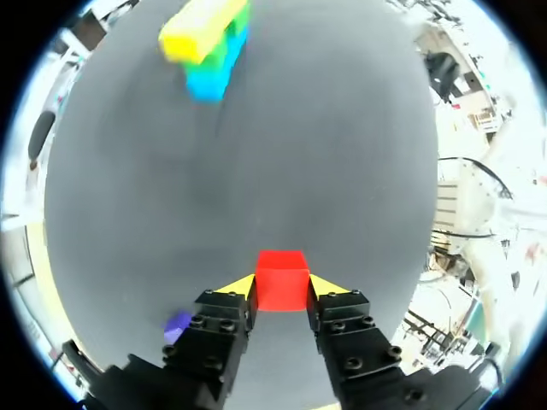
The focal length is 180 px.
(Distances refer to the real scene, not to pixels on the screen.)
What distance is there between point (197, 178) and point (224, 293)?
0.363 ft

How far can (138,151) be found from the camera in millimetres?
133

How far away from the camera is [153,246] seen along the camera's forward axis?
5.68 inches

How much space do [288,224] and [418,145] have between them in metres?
0.226

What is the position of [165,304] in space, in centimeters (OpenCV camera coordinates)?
(-13.0, 10.7, 14.9)

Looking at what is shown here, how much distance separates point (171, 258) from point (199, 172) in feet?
0.290

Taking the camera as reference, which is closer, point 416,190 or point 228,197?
point 228,197

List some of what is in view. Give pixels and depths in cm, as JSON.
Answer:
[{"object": "red cube", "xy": [283, 279], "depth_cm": 9.5}, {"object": "purple cube", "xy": [178, 325], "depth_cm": 13.1}]

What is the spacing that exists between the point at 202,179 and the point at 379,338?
0.167 meters

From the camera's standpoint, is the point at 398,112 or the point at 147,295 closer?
the point at 147,295

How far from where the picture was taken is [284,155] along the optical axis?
0.533ft

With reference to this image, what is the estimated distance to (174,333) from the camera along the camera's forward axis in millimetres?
125

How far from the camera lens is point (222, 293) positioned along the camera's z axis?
0.254 ft

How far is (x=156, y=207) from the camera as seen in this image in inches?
5.63

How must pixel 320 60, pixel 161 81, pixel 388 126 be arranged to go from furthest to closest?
pixel 388 126, pixel 320 60, pixel 161 81

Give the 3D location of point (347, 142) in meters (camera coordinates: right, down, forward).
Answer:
(0.070, -0.071, 0.174)

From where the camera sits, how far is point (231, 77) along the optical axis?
0.475 feet

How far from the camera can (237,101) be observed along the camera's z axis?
0.149m
